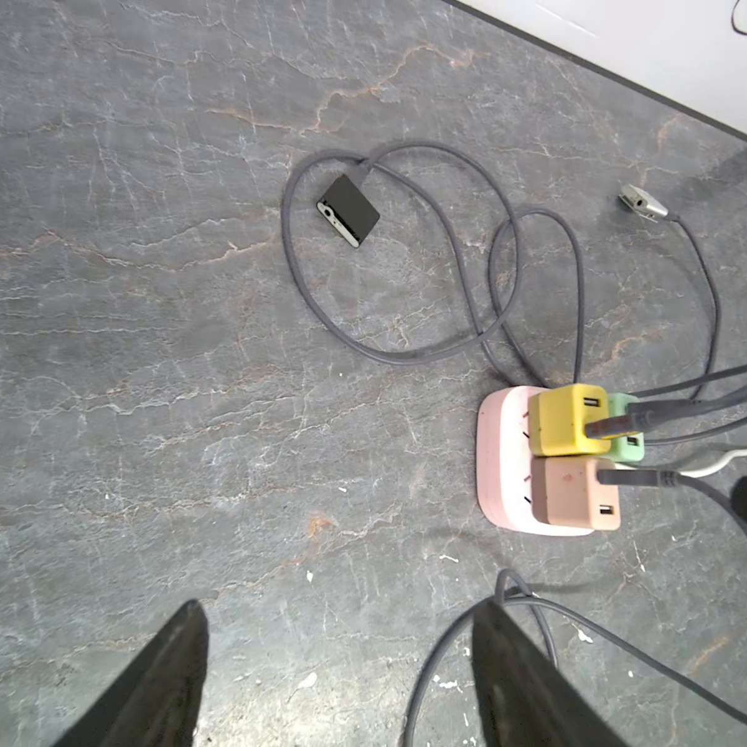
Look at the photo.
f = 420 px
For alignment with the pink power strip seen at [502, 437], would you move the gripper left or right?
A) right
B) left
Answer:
A
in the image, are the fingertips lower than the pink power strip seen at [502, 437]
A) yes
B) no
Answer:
A
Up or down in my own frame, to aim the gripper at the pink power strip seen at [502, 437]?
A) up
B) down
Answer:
B
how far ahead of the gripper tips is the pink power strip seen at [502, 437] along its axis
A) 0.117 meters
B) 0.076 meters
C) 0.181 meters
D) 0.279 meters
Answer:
C
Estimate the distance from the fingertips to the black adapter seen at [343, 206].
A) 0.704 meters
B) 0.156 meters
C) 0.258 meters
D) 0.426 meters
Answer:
C
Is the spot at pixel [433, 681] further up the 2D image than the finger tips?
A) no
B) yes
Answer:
A
